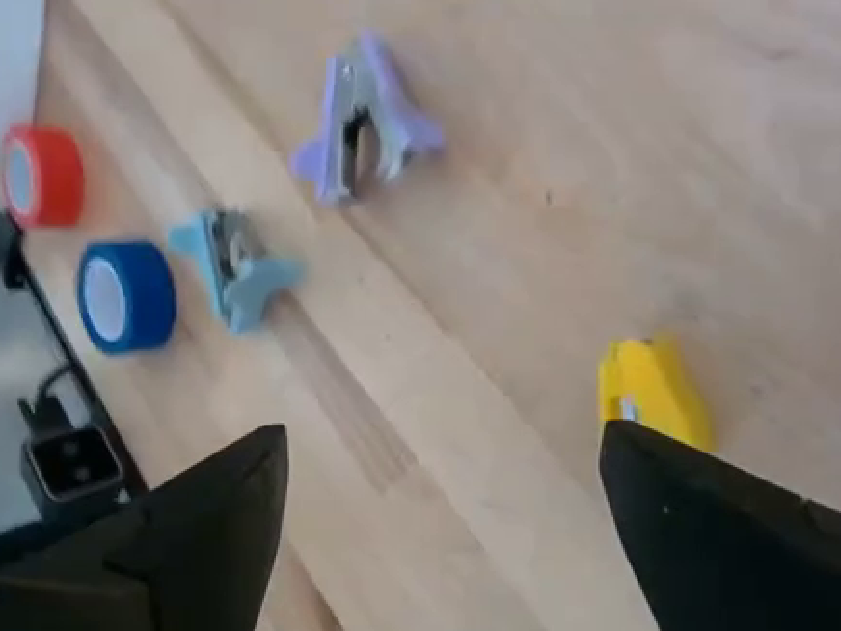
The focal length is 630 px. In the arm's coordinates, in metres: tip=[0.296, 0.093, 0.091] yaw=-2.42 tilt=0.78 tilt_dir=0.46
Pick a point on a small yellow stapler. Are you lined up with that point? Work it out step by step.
Small yellow stapler: pixel (647, 394)
Where the gripper would land if it went straight down: (621, 373)
Offset right in the picture ~ 0.007 m
Offset up in the picture ~ -0.004 m
Picture right, in the arm's axes = (cos(yaw), sin(yaw)) = (cos(-2.42), sin(-2.42)) = (-0.751, -0.661)
Picture up, in the arm's axes = (-sin(yaw), cos(yaw)) = (0.661, -0.751)
Move = offset right * picture right + offset up * picture up = 0.007 * (-0.751, -0.661) + (-0.004) * (0.661, -0.751) = (-0.008, -0.002) m
New position = tip + move = (0.296, 0.093) + (-0.008, -0.002) = (0.288, 0.091) m
Distance to move = sqrt((-0.008)**2 + (-0.002)**2) = 0.008 m
Lined up (within 0.02 m)? 0.008 < 0.02, so yes
